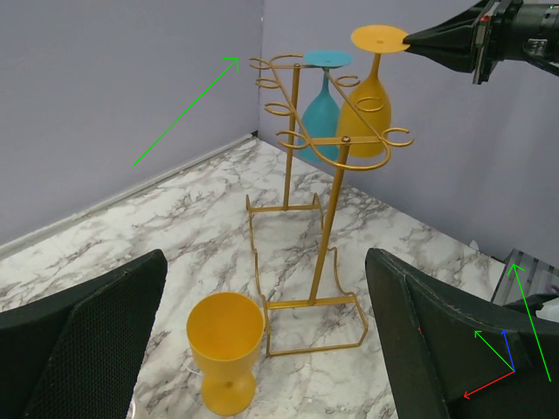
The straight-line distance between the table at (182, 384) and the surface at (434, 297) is 18.6 inches.
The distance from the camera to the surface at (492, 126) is 25.4 inches.
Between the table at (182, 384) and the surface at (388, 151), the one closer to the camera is the surface at (388, 151).
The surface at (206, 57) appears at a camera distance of 31.0 inches.
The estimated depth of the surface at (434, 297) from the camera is 3.5 inches.
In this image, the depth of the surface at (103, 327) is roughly 3.8 inches.
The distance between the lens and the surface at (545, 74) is 22.1 inches.
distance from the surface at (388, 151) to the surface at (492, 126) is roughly 17.1 inches
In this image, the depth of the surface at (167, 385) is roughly 18.5 inches.
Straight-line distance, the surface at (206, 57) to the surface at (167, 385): 26.7 inches.
